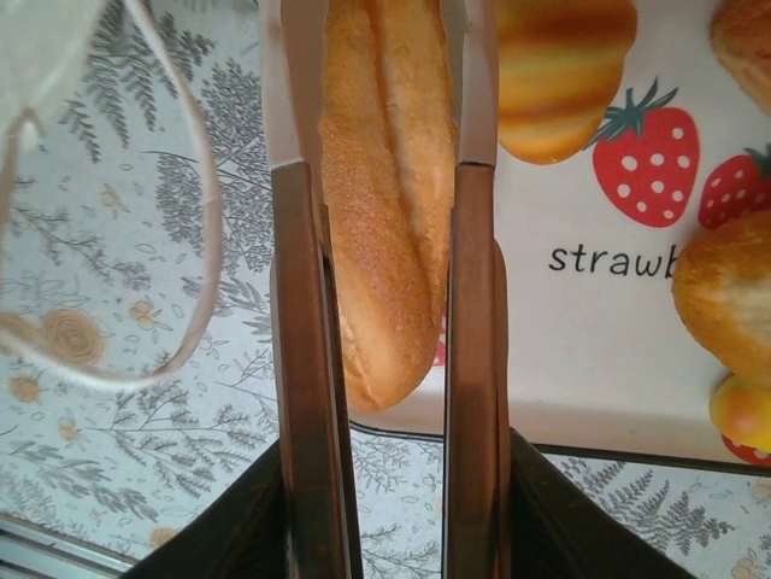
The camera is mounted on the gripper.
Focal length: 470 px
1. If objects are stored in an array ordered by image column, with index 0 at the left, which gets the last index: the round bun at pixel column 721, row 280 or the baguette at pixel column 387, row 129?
the round bun
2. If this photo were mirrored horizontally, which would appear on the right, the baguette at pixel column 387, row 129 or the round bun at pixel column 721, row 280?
the baguette
